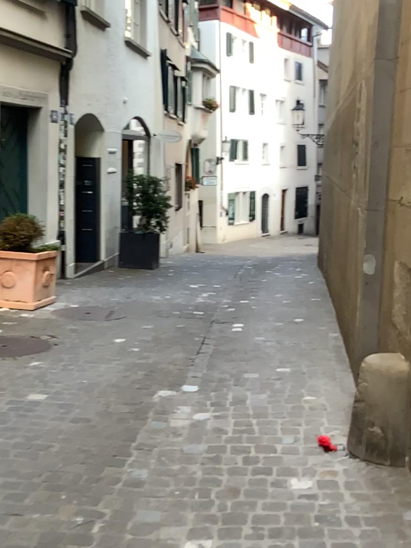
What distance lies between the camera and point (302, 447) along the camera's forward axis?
11.7 ft

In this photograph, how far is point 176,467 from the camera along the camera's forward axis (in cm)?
334

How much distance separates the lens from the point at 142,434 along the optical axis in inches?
147

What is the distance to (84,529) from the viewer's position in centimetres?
278

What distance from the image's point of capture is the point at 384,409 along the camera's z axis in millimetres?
3425

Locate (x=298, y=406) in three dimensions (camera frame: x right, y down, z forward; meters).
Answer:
(0.54, 0.75, 4.18)

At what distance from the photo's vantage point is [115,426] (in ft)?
12.6

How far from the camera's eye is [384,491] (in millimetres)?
3080

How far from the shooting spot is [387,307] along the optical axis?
161 inches

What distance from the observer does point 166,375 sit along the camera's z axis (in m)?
4.79
